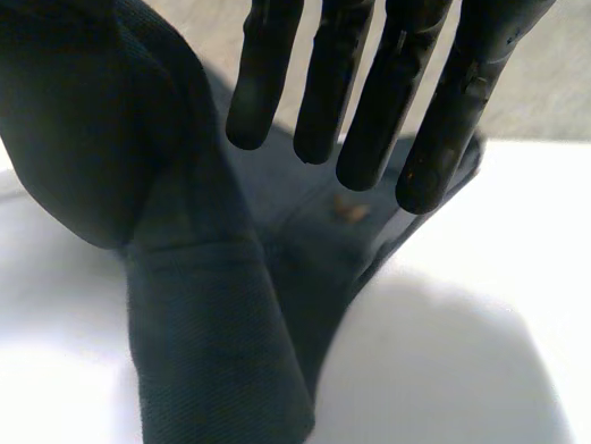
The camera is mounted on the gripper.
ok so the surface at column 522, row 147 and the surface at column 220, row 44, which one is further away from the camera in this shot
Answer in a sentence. Measured from the camera, the farther of the surface at column 522, row 147 and the surface at column 220, row 44 is the surface at column 220, row 44.
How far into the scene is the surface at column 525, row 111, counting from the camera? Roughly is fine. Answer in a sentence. From where the picture was taken, the surface at column 525, row 111 is about 60 centimeters away.
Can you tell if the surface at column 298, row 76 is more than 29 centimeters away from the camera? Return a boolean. true
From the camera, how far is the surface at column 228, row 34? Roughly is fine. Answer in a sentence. The surface at column 228, row 34 has a depth from the camera of 69 centimeters.
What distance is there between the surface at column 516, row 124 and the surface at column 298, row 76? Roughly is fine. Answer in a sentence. The real-world distance between the surface at column 516, row 124 and the surface at column 298, row 76 is approximately 31 centimeters.
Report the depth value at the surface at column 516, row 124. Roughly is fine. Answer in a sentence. The surface at column 516, row 124 has a depth from the camera of 61 centimeters.
